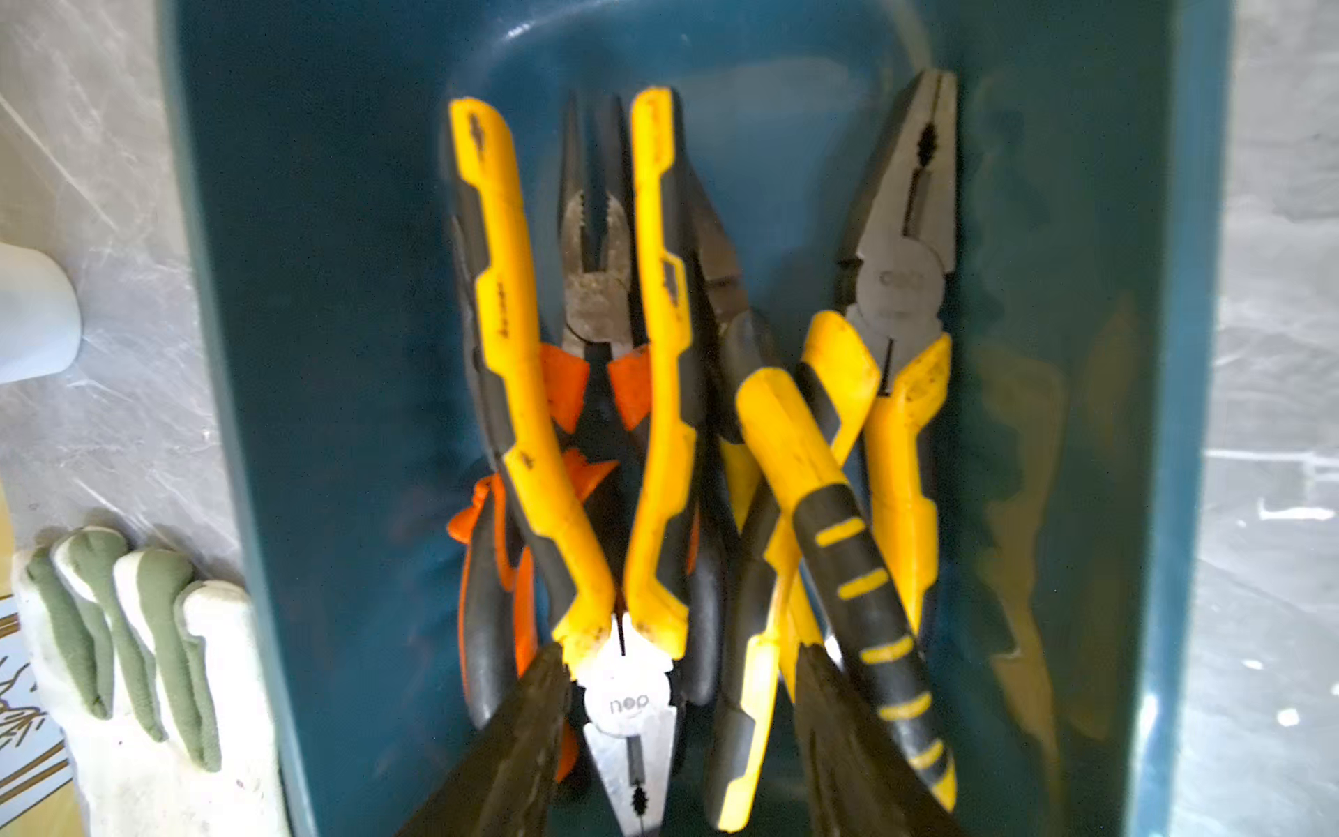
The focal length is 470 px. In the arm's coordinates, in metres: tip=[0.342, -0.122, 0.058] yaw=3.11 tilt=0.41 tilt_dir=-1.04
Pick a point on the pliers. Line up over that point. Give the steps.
Pliers: at (872, 376)
Where the gripper would land: (687, 629)
Gap right in the picture ≈ 0.039 m
Gap up in the picture ≈ 0.054 m
Picture right, in the arm's axes = (cos(yaw), sin(yaw)) = (cos(3.11), sin(3.11)) = (-1.000, 0.032)
Picture up, in the arm's axes = (-sin(yaw), cos(yaw)) = (-0.032, -1.000)
Move = gap right × picture right + gap up × picture up = 0.039 × (-1.000, 0.032) + 0.054 × (-0.032, -1.000) = (-0.041, -0.053) m
New position = tip + move = (0.342, -0.122) + (-0.041, -0.053) = (0.301, -0.175) m
Length of the move = √((-0.041)² + (-0.053)²) = 0.067 m
Already lined up (within 0.02 m)? 0.067 ≥ 0.02, so no
